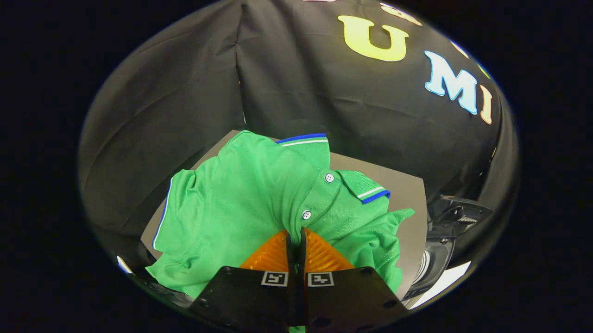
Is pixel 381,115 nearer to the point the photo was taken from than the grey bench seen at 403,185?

nope

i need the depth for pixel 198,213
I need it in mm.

147 mm

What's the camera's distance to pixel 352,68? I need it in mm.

436 mm

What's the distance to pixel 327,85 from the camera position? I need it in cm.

52.4 cm

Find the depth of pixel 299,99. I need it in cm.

59.8 cm

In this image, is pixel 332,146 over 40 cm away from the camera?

yep

